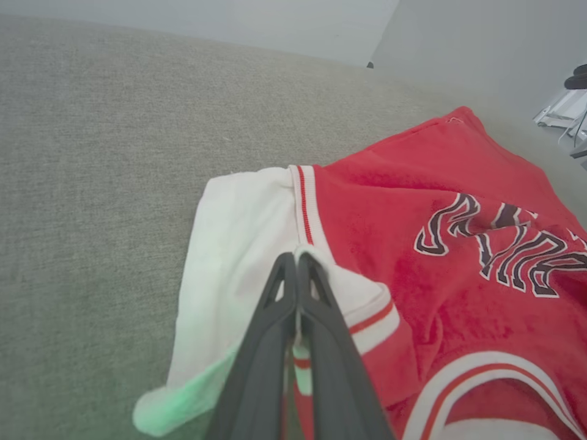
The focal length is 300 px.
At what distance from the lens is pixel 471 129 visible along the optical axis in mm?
325

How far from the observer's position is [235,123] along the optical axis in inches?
8.41

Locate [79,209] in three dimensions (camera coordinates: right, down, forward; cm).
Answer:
(-10.2, -0.5, 14.4)

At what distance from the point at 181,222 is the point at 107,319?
0.054 metres

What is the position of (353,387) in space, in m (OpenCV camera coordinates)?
(0.011, 0.032, 0.058)

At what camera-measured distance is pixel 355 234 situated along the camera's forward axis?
0.175 meters

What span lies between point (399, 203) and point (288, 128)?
99mm

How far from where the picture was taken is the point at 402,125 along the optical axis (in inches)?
11.26

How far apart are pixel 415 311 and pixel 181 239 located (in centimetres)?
12.8

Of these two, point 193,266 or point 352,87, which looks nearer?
point 193,266

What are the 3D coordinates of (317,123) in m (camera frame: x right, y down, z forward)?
(0.020, -0.079, 0.243)

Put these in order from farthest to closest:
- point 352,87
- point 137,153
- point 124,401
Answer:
point 352,87 → point 137,153 → point 124,401

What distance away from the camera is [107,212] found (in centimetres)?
14.7

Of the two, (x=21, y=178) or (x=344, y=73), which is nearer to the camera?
(x=21, y=178)

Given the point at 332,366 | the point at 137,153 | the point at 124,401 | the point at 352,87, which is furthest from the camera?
the point at 352,87

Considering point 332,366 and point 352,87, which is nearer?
point 332,366

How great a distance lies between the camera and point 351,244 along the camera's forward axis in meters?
0.170

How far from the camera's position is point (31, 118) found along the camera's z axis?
168 mm

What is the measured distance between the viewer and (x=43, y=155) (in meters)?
0.155

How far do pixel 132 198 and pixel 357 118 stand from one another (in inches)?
7.70

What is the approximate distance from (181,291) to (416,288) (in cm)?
12.5

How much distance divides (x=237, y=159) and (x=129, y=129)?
2.60 inches

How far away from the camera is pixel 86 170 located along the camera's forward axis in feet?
0.517
